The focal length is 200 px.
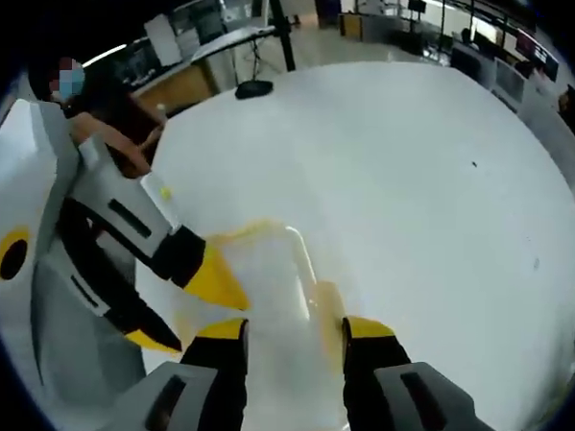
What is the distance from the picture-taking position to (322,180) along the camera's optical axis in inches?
10.39

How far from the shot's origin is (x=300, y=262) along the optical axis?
21.3 cm

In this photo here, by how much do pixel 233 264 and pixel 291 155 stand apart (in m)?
0.179

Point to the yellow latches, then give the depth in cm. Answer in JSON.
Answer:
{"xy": [326, 308], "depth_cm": 18.4}

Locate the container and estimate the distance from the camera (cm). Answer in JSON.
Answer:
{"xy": [275, 302], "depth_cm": 19.6}

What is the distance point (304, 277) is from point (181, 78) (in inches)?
70.28

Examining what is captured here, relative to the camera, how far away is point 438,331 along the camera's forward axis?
0.142m

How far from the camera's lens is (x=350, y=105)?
35.4 centimetres

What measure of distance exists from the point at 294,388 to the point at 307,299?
97 millimetres

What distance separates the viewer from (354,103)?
14.02 inches

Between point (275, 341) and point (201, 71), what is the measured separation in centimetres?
180.7

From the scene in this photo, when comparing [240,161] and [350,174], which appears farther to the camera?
[240,161]

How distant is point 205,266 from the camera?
0.100 m

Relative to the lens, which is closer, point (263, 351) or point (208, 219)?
point (263, 351)

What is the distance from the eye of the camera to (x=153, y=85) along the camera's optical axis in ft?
3.839

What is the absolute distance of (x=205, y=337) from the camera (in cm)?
7.3

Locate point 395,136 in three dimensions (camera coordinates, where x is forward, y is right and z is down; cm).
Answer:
(28.8, 17.8, -13.3)

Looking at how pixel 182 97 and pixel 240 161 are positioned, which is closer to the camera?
pixel 240 161

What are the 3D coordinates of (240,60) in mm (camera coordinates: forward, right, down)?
(731, -225, -724)
